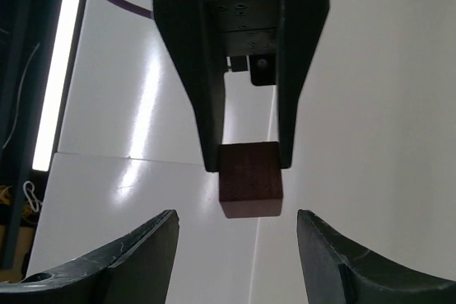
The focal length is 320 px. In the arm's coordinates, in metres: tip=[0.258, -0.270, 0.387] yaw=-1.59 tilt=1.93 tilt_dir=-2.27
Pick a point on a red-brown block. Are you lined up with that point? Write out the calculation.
Red-brown block: at (251, 191)
Spot straight below the gripper: (234, 216)
Offset right in the picture ≈ 0.006 m
Offset up in the picture ≈ -0.011 m (measured parallel to the ground, though from here the point appears above the landing spot)
Picture right, in the arm's axes = (cos(yaw), sin(yaw)) = (cos(-1.59), sin(-1.59)) = (-0.019, -1.000)
Picture up, in the arm's axes = (-sin(yaw), cos(yaw)) = (1.000, -0.019)
Move = offset right · picture right + offset up · picture up = 0.006 · (-0.019, -1.000) + (-0.011) · (1.000, -0.019) = (-0.011, -0.006) m
New position = tip + move = (0.258, -0.270) + (-0.011, -0.006) = (0.247, -0.276) m
Distance to move = √((-0.011)² + (-0.006)²) = 0.013 m
Lined up (within 0.02 m)? 0.013 < 0.02, so yes
